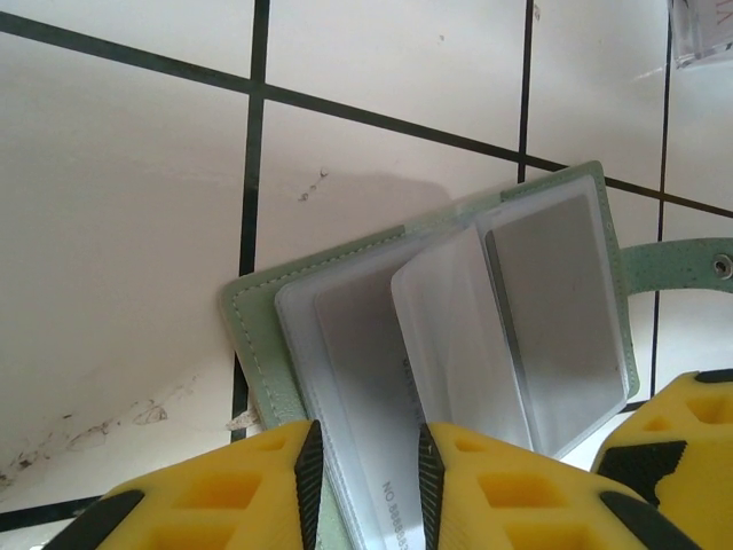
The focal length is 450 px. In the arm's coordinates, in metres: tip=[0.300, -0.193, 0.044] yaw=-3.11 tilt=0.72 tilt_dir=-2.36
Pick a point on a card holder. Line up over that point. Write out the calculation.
Card holder: at (254, 344)
Spot straight below the gripper: (305, 406)
Error right in the picture: about -0.012 m
Error up in the picture: about 0.017 m
Picture right, in the arm's axes = (cos(yaw), sin(yaw)) = (cos(-3.11), sin(-3.11)) = (-1.000, -0.032)
Picture up, in the arm's axes = (-sin(yaw), cos(yaw)) = (0.032, -1.000)
Move = error right * picture right + error up * picture up = -0.012 * (-1.000, -0.032) + 0.017 * (0.032, -1.000) = (0.013, -0.017) m
Goal = tip + move = (0.300, -0.193) + (0.013, -0.017) = (0.313, -0.210) m
Distance to move = sqrt(0.013^2 + (-0.017)^2) = 0.021 m
Lined up before the move (within 0.02 m)? 0.021 >= 0.02, so no
